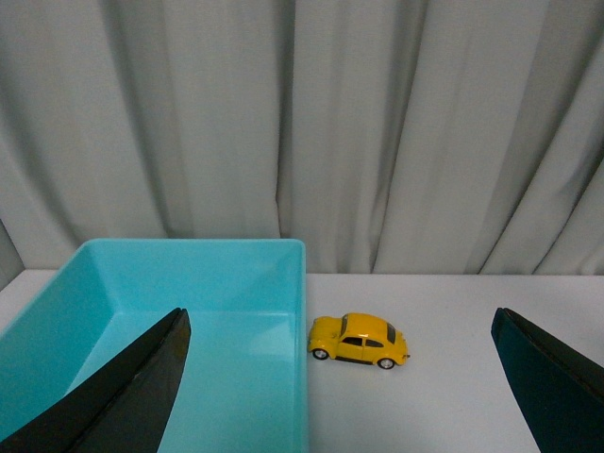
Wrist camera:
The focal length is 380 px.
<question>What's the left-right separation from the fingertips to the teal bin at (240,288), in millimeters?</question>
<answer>left 81 millimeters</answer>
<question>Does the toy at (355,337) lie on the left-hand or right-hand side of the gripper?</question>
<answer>right</answer>
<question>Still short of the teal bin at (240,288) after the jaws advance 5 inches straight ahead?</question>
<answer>yes</answer>
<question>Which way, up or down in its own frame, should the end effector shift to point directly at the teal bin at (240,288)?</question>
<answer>down</answer>
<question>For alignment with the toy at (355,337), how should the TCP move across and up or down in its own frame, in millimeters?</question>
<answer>right 46 millimeters; down 217 millimeters</answer>
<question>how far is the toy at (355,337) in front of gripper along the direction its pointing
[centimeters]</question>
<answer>20.3 centimeters</answer>
